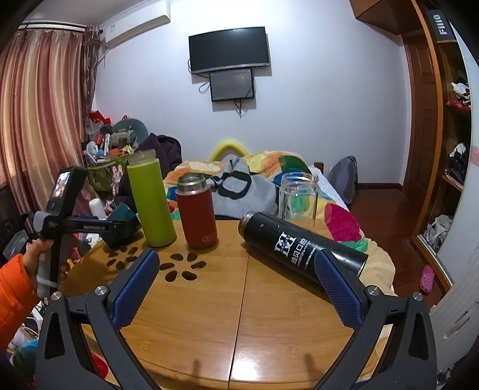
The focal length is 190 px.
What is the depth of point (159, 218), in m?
0.320
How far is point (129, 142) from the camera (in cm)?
162.6
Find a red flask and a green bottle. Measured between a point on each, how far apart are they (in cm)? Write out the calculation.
Red flask: pixel (193, 193), depth ≈ 28.5 cm
Green bottle: pixel (143, 167), depth ≈ 27.9 cm
Gap across the image ≈ 9.7 cm
Depth gap = 28.5 − 27.9 = 0.6 cm
Total distance = √(gap across the image² + depth gap²) = √(9.7² + 0.6²) = 9.7 cm
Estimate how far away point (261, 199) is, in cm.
57.0
